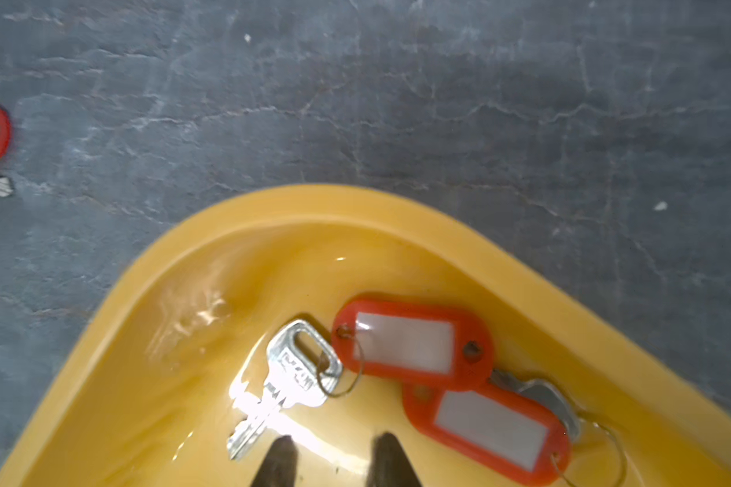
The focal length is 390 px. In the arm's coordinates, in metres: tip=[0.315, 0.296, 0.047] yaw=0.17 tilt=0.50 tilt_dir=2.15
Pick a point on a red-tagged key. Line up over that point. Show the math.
Red-tagged key: pixel (425, 346)
Spot straight below the gripper: (357, 389)
Gap right in the picture ≈ 0.021 m
Gap up in the picture ≈ 0.017 m
Picture right, in the arm's axes = (cos(yaw), sin(yaw)) = (cos(0.17), sin(0.17)) = (0.986, 0.169)
Picture up, in the arm's axes = (-sin(yaw), cos(yaw)) = (-0.169, 0.986)
Move = gap right × picture right + gap up × picture up = 0.021 × (0.986, 0.169) + 0.017 × (-0.169, 0.986) = (0.018, 0.020) m
Target = tip + move = (0.315, 0.296) + (0.018, 0.020) = (0.333, 0.316) m
Length of the move = √(0.018² + 0.020²) = 0.027 m
Lined up before the move (within 0.02 m)? 0.027 ≥ 0.02, so no
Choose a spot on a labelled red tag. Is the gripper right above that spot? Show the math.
Labelled red tag: pixel (498, 428)
Spot straight below the gripper: (357, 389)
Gap right in the picture ≈ 0.043 m
Gap up in the picture ≈ -0.005 m
Picture right, in the arm's axes = (cos(yaw), sin(yaw)) = (cos(0.17), sin(0.17)) = (0.986, 0.169)
Picture up, in the arm's axes = (-sin(yaw), cos(yaw)) = (-0.169, 0.986)
Move = gap right × picture right + gap up × picture up = 0.043 × (0.986, 0.169) + (-0.005) × (-0.169, 0.986) = (0.043, 0.002) m
Target = tip + move = (0.315, 0.296) + (0.043, 0.002) = (0.358, 0.298) m
Length of the move = √(0.043² + 0.002²) = 0.043 m
Lined up (within 0.02 m)? 0.043 ≥ 0.02, so no
